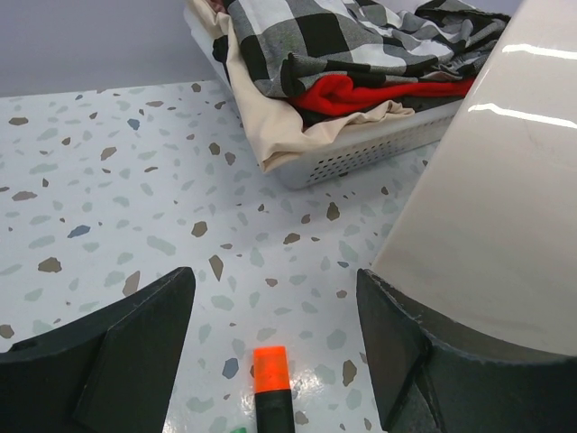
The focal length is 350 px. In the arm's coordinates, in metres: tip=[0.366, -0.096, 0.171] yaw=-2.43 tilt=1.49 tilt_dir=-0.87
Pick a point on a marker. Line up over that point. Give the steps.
Marker: pixel (273, 396)
Where the gripper would land: (260, 368)
Offset right in the image ~ 0.009 m
Offset up in the image ~ -0.020 m
Image right, in the arm's axes = (cos(yaw), sin(yaw)) = (cos(-2.43), sin(-2.43)) = (-0.757, -0.653)
Image up, in the arm's axes = (-sin(yaw), cos(yaw)) = (0.653, -0.757)
Move = offset right * image right + offset up * image up = 0.009 * (-0.757, -0.653) + (-0.020) * (0.653, -0.757) = (-0.020, 0.009) m
Target = tip + move = (0.366, -0.096) + (-0.020, 0.009) = (0.346, -0.087) m
Distance to move = sqrt((-0.020)**2 + 0.009**2) = 0.022 m
Already lined up (within 0.02 m)? 0.022 >= 0.02, so no
